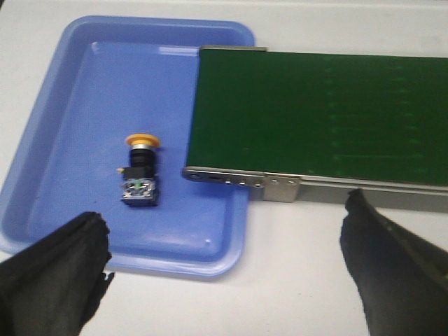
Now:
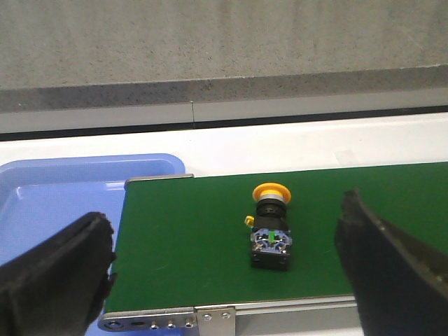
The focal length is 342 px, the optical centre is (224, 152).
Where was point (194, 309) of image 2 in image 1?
[265, 174]
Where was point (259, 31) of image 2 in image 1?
out of view
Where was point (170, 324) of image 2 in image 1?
[242, 182]
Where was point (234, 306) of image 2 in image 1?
[300, 176]
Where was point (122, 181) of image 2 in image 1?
[192, 47]
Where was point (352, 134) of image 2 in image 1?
[443, 18]
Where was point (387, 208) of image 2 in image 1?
out of view
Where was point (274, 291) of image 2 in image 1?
[338, 169]
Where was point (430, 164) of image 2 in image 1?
out of view
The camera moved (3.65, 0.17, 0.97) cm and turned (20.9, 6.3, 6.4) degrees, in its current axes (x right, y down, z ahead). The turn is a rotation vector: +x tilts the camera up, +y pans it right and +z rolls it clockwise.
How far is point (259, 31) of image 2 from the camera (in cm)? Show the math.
In image 1: out of view, so can't triangulate
Depth ≈ 63.6 cm
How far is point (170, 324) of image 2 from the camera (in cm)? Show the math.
In image 1: (242, 182)
Lens distortion: small
With the camera's turn undone = (242, 182) rotated by (-20.9, -6.3, -6.4) degrees = (215, 318)
Shift in x = 215 - 170 = 45 px
Pixels from centre = 215 - 224 = -9 px
Depth = (focal length · move right - pixels from centre · move ahead) / shift = (342 · 3.65 - (-9) · 0.97) / 45 = (1248.3 - (-8.73)) / 45 = 1257.03 / 45 = 27.9 cm
